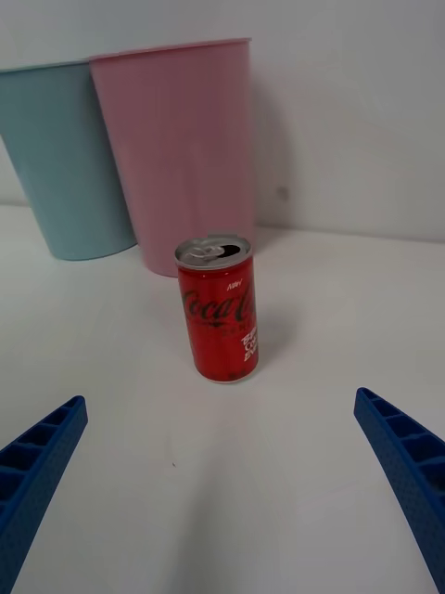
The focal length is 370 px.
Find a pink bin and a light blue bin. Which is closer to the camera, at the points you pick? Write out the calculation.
Pink bin: pixel (177, 153), depth ≈ 34.7 cm
Light blue bin: pixel (65, 159), depth ≈ 41.6 cm
Comparison: 34.7 < 41.6
Closer: pink bin
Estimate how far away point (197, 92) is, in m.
0.321
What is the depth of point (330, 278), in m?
0.388
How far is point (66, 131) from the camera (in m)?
0.401
